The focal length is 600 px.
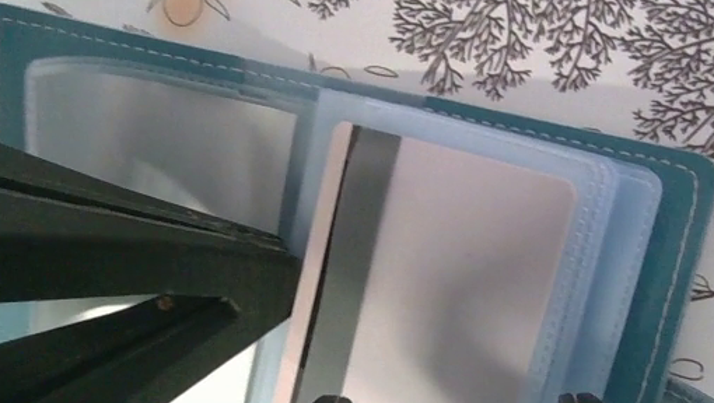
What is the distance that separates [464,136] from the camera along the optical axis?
0.108 m

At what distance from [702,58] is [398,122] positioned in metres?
0.058

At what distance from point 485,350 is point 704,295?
0.042 m

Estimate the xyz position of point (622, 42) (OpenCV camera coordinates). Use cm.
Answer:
(5.0, -3.0, 10.8)

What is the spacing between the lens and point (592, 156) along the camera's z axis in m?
0.094

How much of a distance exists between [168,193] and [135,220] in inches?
1.38

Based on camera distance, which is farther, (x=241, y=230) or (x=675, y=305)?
(x=241, y=230)

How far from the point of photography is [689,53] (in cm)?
10.2

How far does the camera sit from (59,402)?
114 mm

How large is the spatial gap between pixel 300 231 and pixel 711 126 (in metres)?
0.085

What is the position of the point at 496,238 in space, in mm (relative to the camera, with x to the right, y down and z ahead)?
(25, 7, 104)

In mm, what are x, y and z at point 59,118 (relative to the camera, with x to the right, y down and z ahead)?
(-58, -17, 131)

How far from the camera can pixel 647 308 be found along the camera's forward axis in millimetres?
103

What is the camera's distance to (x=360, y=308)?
12.0 cm

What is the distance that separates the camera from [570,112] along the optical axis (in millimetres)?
112

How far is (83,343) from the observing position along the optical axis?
125mm

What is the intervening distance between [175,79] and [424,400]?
85 mm

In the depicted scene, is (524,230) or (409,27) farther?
(409,27)

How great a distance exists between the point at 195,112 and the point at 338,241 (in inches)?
1.69

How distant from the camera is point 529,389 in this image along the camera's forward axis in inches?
3.92

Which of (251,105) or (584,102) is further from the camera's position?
(251,105)
